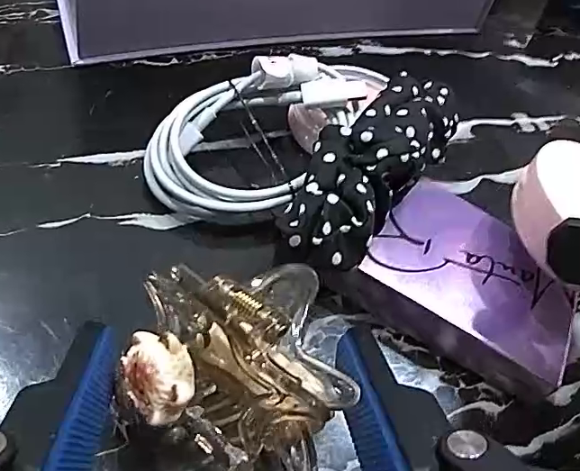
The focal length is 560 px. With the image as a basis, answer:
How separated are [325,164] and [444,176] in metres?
0.081

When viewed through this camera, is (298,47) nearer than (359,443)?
No

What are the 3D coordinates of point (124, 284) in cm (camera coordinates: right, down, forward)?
(-4.8, 1.5, 15.5)

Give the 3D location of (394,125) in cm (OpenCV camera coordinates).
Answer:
(3.2, -3.3, 16.4)

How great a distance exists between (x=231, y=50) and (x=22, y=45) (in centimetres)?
9.1

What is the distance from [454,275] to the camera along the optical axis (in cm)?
16.3

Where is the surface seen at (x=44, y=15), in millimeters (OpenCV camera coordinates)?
(-111, -100, 220)

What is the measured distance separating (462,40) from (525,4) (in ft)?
0.341

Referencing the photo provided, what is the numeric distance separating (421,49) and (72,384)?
23.9 centimetres

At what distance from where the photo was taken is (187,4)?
20.4 cm

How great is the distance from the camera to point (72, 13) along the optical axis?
195mm

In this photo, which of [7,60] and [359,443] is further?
[7,60]

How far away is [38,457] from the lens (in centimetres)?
7.3

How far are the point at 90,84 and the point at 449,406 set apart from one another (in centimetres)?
17.3

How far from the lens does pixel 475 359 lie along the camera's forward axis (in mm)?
159

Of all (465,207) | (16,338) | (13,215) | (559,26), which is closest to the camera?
(16,338)

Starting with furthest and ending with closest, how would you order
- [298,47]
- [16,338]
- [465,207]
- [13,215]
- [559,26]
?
[559,26]
[298,47]
[465,207]
[13,215]
[16,338]

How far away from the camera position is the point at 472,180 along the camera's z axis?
0.216 m

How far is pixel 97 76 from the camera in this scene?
0.667 feet

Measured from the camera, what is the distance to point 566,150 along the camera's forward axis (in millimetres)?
163

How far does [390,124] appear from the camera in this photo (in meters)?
0.164

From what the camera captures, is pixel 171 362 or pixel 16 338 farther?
pixel 16 338

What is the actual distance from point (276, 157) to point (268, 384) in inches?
4.27
